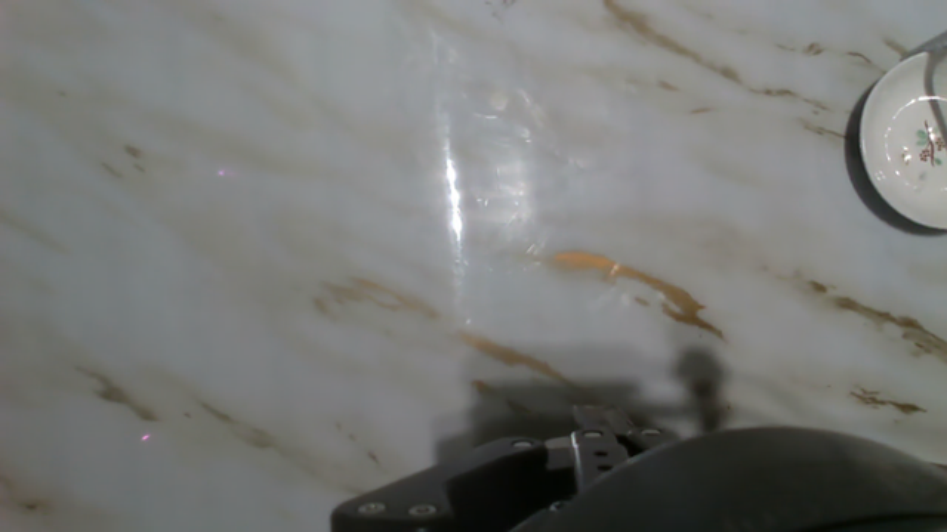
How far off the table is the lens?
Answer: Around 15.7 inches.
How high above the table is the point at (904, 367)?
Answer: Around 0.0 inches.
